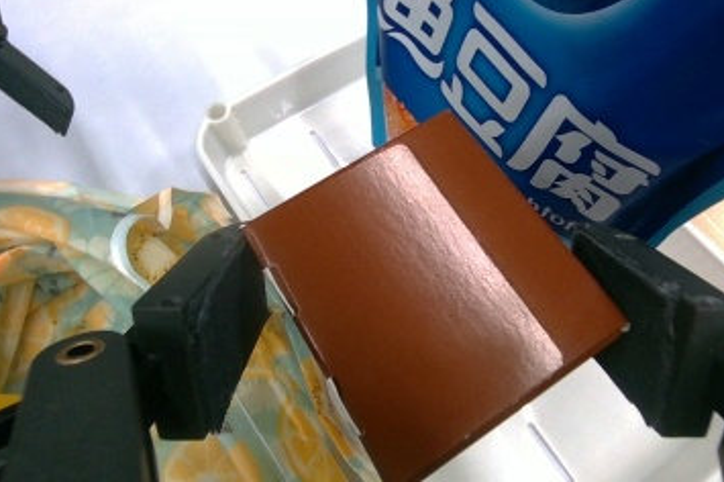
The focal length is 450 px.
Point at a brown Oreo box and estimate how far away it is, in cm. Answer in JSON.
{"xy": [447, 301], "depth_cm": 8.0}
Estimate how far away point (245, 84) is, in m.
0.335
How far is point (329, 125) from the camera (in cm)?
31.6
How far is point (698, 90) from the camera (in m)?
0.101
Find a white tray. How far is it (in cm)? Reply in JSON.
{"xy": [278, 139], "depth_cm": 31.2}
